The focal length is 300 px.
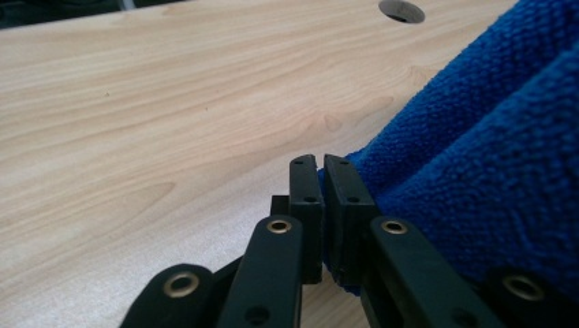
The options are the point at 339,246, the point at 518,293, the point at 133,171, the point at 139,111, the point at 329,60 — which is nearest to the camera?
the point at 518,293

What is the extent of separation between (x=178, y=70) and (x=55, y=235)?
126mm

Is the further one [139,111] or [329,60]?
[329,60]

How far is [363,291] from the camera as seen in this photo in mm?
77

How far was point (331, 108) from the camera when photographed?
0.671ft

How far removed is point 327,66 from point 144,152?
14.7cm

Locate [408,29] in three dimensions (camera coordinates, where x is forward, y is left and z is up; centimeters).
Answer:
(28.4, -11.5, 13.0)

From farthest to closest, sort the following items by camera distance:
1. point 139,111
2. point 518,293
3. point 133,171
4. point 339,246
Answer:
point 139,111
point 133,171
point 339,246
point 518,293

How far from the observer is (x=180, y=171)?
6.31 inches

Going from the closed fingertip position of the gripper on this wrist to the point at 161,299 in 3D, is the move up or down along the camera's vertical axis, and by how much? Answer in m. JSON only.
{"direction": "down", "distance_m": 0.017}

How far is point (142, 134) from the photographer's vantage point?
17.1 cm

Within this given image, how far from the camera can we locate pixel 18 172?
14.7 cm

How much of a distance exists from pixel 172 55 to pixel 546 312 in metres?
0.235

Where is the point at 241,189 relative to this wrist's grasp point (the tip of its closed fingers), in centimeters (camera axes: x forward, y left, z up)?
(4.5, 3.6, -0.6)

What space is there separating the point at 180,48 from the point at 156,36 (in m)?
0.025

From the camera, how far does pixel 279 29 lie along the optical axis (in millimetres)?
254

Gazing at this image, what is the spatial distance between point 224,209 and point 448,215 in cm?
10.4

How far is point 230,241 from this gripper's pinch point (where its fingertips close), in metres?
0.056

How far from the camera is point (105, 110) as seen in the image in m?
0.178

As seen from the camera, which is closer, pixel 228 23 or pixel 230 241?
pixel 230 241

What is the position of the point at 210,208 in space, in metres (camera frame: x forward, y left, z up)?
(0.150, 0.040, -0.022)

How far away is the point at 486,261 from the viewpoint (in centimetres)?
7.5

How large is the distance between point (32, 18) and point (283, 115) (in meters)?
1.591

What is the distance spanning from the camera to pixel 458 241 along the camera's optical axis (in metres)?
0.080

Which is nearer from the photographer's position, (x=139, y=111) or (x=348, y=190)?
(x=348, y=190)

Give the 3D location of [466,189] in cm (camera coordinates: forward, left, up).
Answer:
(9.1, -5.5, -0.8)

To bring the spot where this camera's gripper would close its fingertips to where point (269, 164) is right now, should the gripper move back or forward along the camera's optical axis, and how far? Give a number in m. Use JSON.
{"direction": "forward", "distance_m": 0.057}
